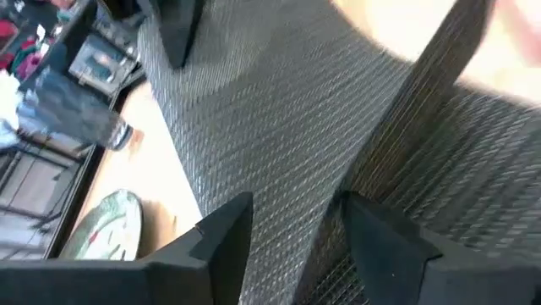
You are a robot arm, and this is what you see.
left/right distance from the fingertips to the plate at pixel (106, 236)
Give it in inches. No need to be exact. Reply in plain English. 10 in to the left to line up with the plate.
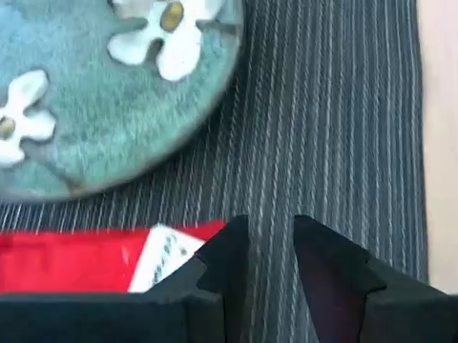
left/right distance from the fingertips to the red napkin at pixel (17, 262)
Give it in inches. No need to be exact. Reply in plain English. 5 in to the left to line up with the red napkin.
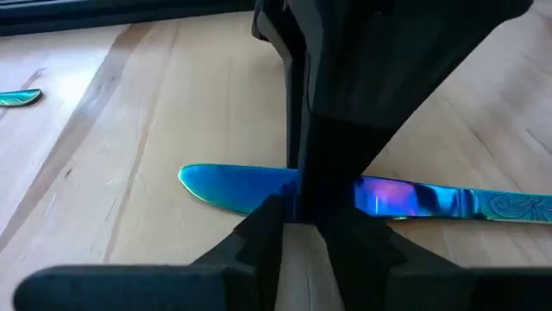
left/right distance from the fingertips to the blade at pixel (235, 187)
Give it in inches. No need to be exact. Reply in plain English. 1 in to the left to line up with the blade at pixel (235, 187).
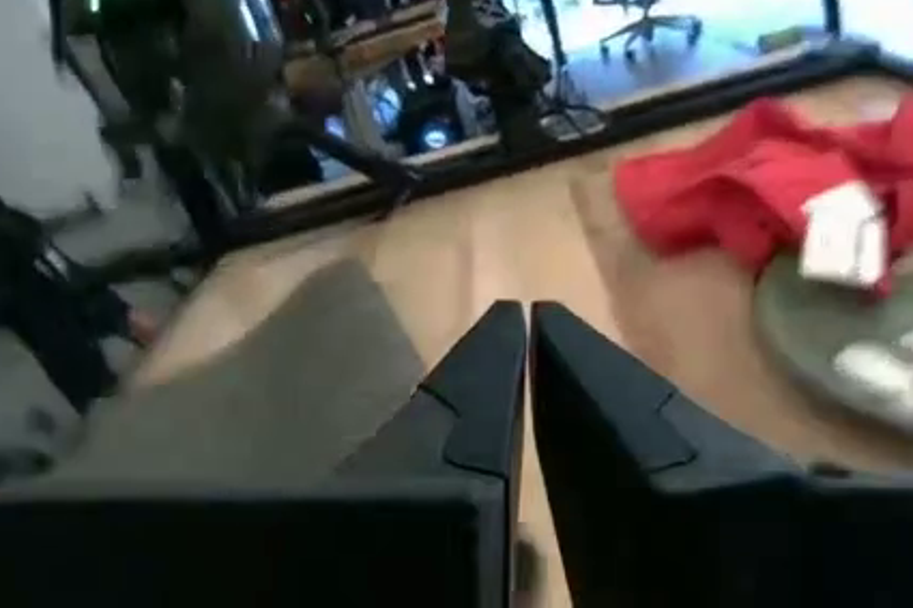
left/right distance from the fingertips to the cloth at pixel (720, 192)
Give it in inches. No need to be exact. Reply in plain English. 6 in to the right to line up with the cloth at pixel (720, 192).
